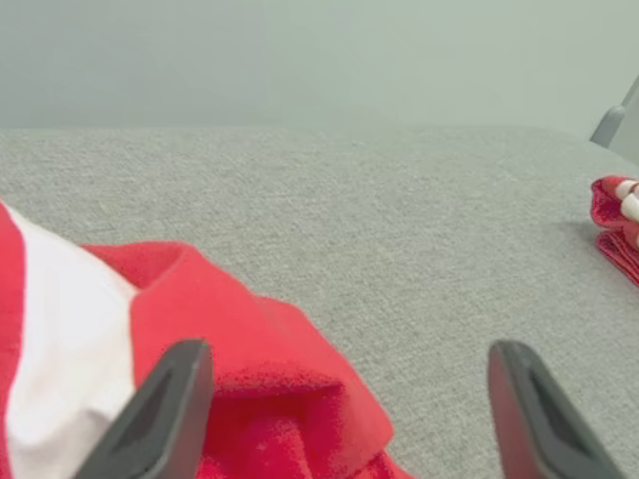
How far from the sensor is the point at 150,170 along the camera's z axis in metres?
0.27

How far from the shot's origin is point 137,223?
237mm

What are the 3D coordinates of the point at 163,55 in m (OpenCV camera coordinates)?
(-0.139, -0.164, 0.659)

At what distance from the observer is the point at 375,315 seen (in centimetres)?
24.0

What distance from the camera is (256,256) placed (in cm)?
24.1

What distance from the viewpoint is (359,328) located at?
229mm

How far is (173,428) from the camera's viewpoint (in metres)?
0.09

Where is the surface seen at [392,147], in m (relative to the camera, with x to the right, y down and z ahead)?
(0.039, -0.046, 0.371)

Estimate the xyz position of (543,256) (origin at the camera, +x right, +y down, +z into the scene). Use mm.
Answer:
(106, 9, 329)

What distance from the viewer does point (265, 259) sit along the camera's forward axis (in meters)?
0.24

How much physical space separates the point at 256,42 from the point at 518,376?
25.28 inches

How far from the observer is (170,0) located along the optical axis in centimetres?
63.5

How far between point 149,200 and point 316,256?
0.202 ft

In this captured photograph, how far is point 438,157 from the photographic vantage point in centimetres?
38.3
